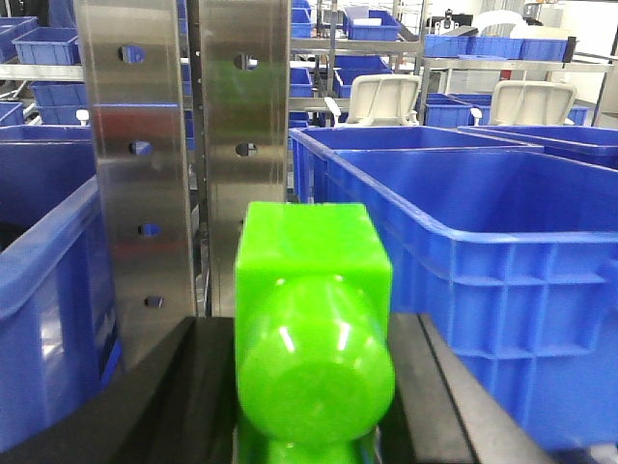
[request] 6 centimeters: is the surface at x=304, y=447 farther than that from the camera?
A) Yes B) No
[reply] A
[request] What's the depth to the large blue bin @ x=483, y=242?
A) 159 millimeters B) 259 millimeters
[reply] B
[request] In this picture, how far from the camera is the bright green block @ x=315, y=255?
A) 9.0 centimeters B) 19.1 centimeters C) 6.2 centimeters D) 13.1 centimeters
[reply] A
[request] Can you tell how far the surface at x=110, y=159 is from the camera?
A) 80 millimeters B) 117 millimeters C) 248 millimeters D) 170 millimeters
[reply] C
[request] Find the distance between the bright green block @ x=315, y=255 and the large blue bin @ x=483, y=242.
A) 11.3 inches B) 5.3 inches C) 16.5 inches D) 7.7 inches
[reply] D
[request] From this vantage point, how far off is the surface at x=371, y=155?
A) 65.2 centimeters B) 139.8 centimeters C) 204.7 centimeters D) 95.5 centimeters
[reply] A
